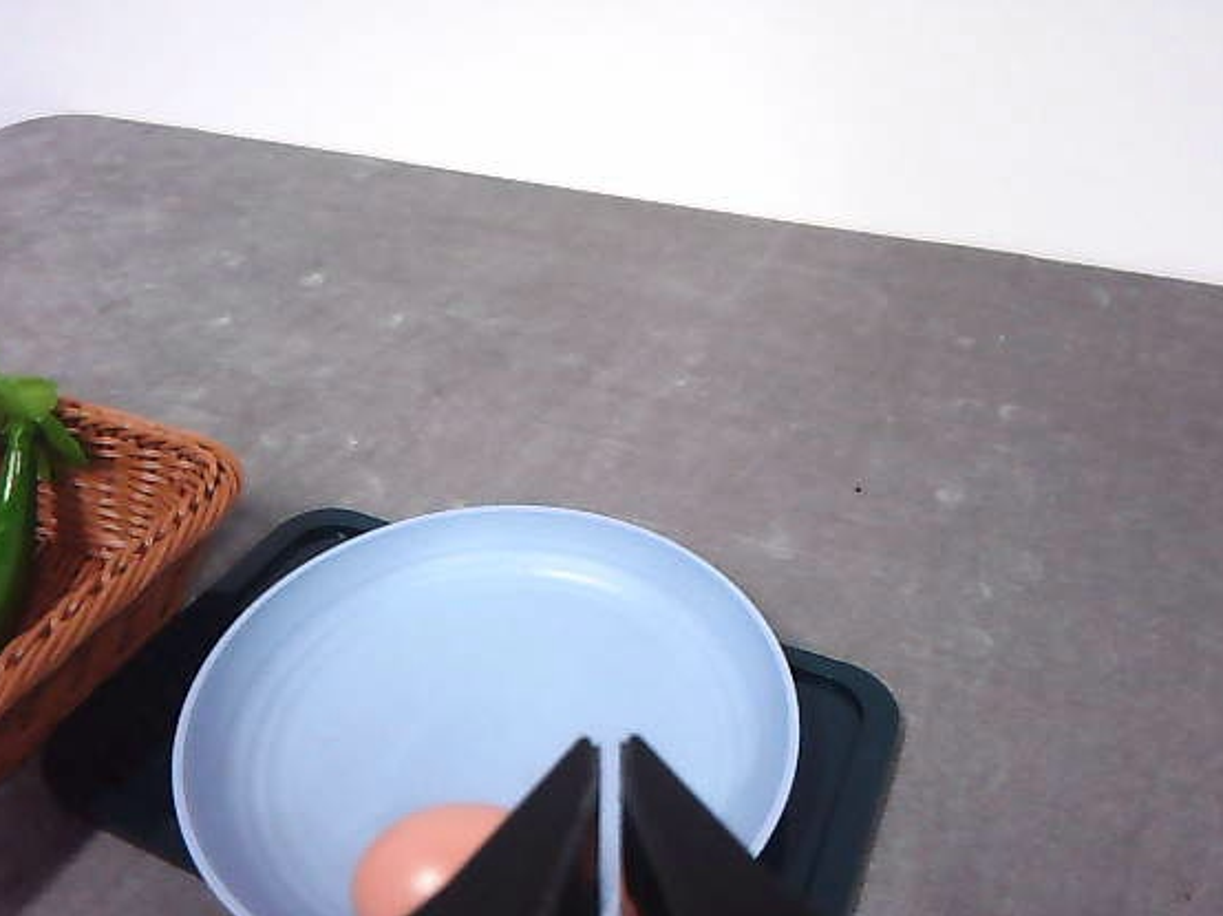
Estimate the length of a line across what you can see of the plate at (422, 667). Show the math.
Physical span ≈ 19.5 cm
Edge pixels: (175, 742), (797, 737)
Span in the image = √((797 − 175)² + (742 − 737)²) = 622 px
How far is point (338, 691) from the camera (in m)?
0.357
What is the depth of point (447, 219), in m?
0.708
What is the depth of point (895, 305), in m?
0.602
